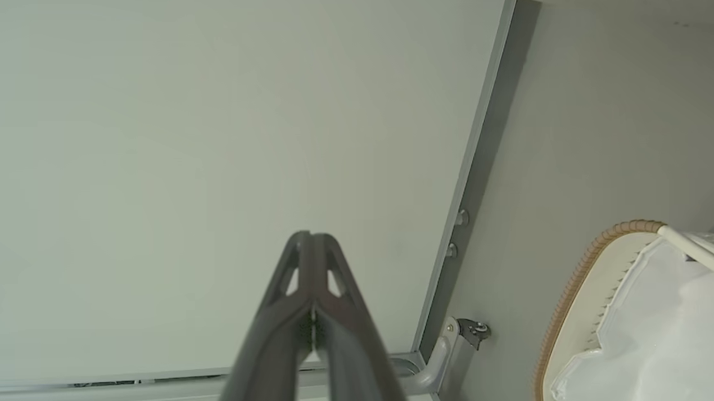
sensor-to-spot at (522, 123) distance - 0.805 m.
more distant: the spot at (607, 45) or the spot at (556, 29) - The spot at (556, 29).
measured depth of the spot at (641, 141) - 0.571 m.
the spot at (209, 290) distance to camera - 0.838 m.
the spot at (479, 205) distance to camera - 0.936 m.
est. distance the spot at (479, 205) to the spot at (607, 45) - 0.392 m.
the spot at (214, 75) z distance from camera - 0.659 m.
